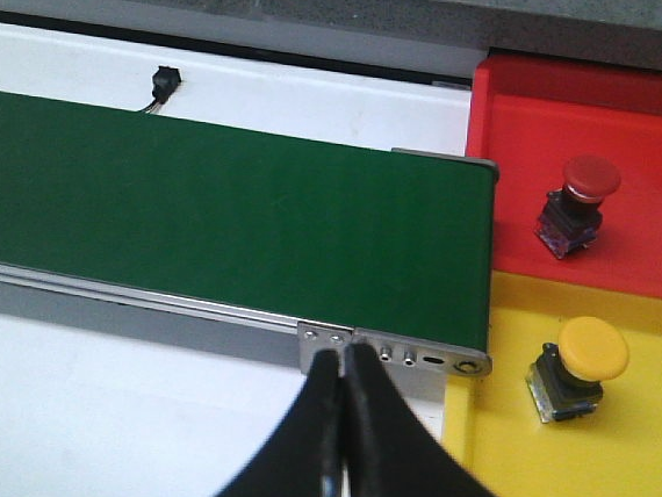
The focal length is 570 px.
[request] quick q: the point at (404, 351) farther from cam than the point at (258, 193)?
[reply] no
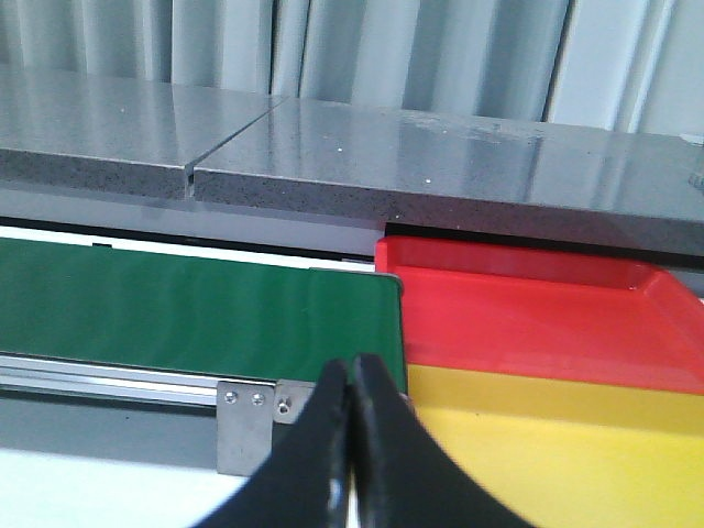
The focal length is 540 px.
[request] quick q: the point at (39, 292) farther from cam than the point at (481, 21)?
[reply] no
